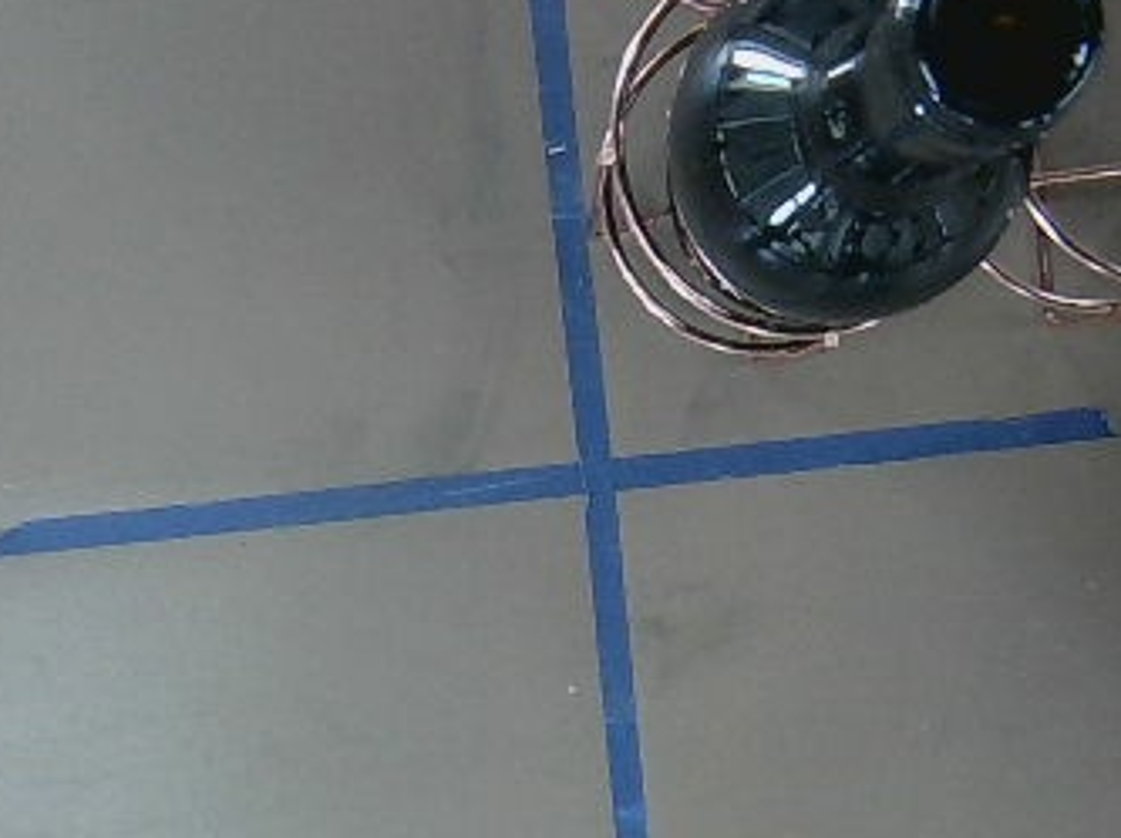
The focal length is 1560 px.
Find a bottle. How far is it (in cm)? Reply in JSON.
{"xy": [950, 52], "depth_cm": 21.3}
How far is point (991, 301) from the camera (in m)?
0.46
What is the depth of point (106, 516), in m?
0.47
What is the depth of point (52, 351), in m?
0.46
